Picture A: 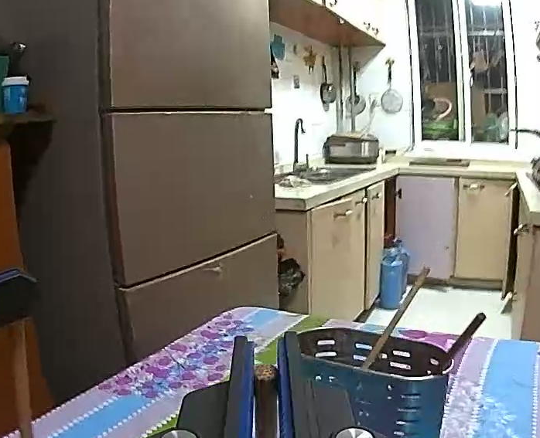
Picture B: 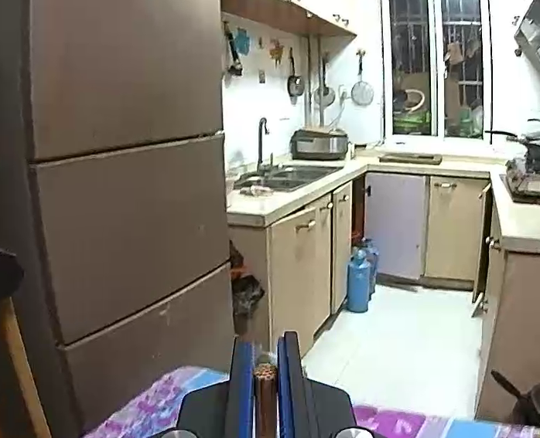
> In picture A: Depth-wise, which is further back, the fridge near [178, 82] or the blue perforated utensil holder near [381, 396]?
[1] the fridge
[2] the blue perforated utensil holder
[1] the fridge
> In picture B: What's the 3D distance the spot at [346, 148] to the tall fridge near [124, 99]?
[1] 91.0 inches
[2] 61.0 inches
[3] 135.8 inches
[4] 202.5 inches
[1] 91.0 inches
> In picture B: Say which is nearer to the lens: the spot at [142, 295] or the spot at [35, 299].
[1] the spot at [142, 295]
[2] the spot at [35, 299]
[2] the spot at [35, 299]
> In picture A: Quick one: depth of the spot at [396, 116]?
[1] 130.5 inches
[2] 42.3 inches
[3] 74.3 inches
[1] 130.5 inches
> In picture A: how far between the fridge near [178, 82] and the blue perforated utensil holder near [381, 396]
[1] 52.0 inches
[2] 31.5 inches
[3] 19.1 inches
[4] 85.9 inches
[2] 31.5 inches
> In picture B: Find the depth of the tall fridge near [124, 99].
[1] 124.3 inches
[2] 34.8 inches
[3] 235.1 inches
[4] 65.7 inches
[2] 34.8 inches
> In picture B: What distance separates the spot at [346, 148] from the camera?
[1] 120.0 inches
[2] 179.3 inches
[1] 120.0 inches
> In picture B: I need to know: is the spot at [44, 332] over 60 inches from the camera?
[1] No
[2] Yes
[1] No
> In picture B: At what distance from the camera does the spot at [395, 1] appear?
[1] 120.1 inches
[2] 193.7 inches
[1] 120.1 inches
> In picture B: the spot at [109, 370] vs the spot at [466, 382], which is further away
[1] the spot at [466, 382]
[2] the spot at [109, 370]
[1] the spot at [466, 382]
